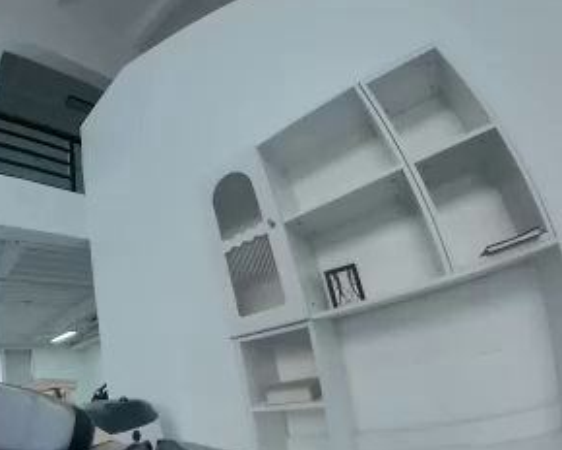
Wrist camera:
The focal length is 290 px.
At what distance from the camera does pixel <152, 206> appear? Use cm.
I'd estimate 172.9 cm.
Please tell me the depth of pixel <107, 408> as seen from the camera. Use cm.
About 91.5 cm.
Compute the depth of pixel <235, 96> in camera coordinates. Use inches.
I'd estimate 62.5 in.
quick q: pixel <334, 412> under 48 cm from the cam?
nope
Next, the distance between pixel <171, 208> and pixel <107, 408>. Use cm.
My estimate is 114.5 cm.
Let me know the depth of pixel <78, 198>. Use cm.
The depth is 215.5 cm.
